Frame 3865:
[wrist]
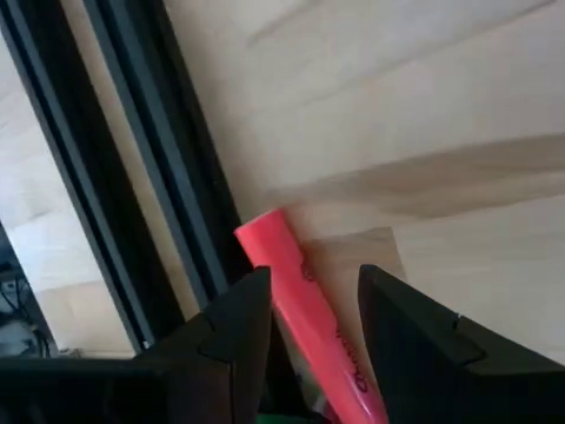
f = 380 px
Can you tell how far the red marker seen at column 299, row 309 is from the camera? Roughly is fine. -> Around 14 cm.
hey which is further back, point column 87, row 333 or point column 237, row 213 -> Point column 87, row 333.
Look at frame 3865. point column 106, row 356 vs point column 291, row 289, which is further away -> Point column 106, row 356.
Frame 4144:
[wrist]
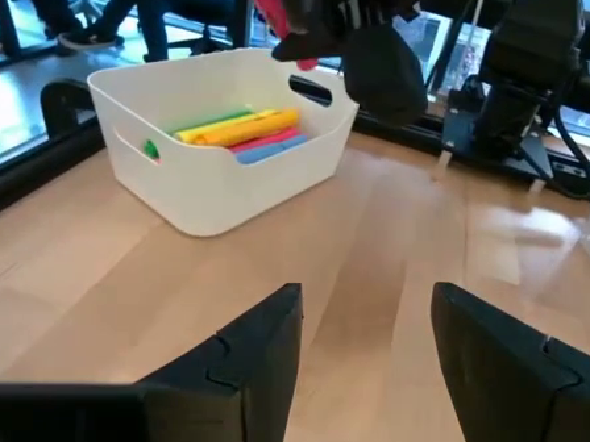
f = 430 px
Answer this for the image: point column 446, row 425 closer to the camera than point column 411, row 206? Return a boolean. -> True
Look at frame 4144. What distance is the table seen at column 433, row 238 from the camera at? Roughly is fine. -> Around 36 cm.
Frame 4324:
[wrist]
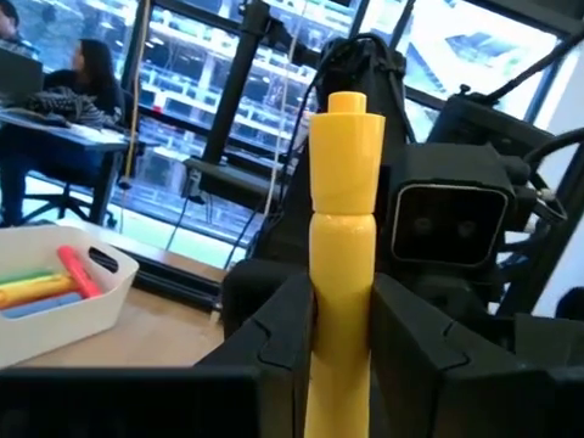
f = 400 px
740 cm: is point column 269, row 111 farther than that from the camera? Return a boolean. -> False
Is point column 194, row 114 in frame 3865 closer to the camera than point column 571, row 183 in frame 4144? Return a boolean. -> True
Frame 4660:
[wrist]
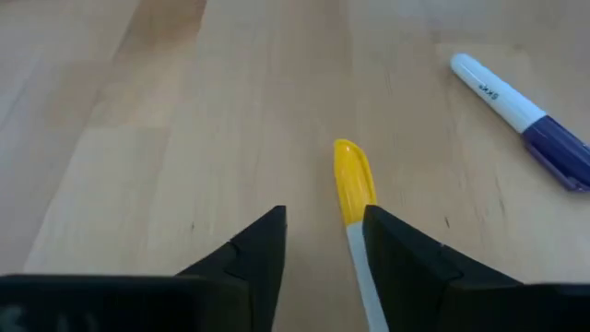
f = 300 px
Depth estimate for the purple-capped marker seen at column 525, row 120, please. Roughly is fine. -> Around 13 cm.
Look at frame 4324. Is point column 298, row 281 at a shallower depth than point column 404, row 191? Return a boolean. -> True
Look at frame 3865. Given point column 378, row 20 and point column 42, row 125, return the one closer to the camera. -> Point column 378, row 20.
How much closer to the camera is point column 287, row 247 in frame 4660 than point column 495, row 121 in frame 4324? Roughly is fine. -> 9 cm.
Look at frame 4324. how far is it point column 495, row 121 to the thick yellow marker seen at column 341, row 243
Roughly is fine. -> Around 16 cm.
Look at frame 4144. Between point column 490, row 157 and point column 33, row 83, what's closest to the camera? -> Point column 490, row 157.
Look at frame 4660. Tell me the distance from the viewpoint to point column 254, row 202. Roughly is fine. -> Around 13 cm.
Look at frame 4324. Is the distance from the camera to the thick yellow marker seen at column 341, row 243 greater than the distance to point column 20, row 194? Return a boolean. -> False
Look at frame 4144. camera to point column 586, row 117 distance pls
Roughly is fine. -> Around 66 cm.
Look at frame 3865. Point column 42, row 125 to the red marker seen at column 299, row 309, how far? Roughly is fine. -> Around 14 cm.
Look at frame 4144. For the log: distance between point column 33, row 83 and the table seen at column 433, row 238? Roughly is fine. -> Around 238 cm.
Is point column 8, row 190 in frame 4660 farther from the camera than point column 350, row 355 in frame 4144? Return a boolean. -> False
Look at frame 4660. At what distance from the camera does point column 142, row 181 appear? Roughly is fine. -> Around 14 cm.
